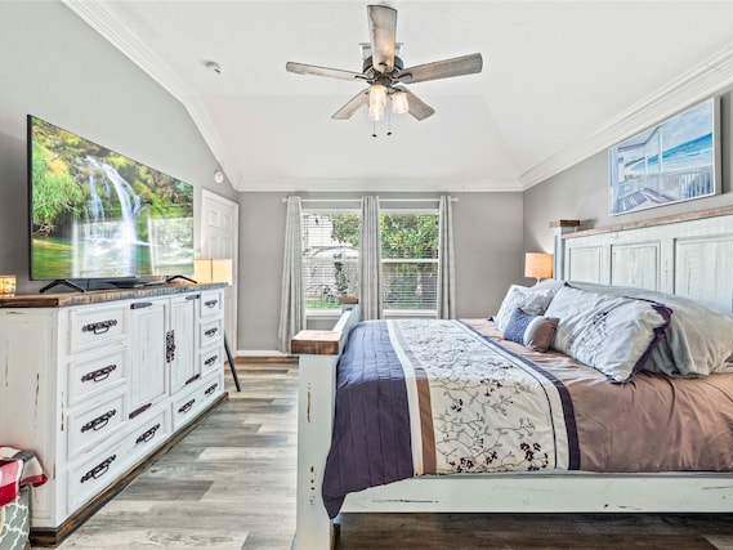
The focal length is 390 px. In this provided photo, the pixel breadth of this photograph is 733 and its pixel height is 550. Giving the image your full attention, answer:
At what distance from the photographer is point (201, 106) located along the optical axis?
3898 millimetres

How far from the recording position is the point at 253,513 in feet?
6.24

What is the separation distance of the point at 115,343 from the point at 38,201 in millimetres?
773

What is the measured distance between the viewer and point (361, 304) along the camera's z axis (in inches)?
196

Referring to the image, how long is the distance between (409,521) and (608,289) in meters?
1.84

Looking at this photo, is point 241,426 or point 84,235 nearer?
point 84,235

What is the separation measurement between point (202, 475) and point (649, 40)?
3.62m

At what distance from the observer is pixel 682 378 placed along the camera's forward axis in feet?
5.55

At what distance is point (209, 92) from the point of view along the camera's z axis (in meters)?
3.70

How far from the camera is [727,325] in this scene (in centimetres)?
178

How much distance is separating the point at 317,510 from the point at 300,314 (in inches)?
141

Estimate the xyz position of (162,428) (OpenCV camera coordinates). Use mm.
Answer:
(-1318, 994, 2517)

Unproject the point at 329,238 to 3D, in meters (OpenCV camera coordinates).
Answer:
(-0.50, -0.49, 5.24)

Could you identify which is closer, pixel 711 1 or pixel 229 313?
pixel 711 1

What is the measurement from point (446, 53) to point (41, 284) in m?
3.05

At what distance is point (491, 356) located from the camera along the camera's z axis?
2.06 m

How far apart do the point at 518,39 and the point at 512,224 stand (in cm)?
264

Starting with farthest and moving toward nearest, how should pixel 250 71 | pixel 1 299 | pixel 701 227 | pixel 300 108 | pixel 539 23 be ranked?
pixel 300 108, pixel 250 71, pixel 539 23, pixel 701 227, pixel 1 299

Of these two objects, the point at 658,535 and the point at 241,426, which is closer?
the point at 658,535

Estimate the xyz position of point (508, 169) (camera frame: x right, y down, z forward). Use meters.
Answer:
(1.75, -1.30, 4.77)

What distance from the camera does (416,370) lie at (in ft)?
5.75

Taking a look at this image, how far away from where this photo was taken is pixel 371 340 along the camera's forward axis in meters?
2.45

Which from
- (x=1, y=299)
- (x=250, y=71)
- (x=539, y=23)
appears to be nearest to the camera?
(x=1, y=299)
